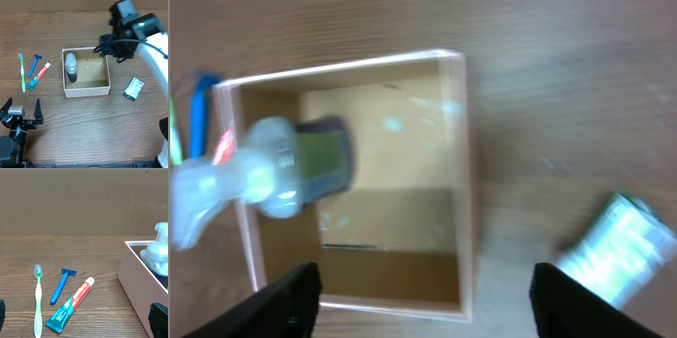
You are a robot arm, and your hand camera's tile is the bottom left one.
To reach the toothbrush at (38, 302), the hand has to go left.
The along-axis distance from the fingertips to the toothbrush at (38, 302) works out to 16.0 cm.
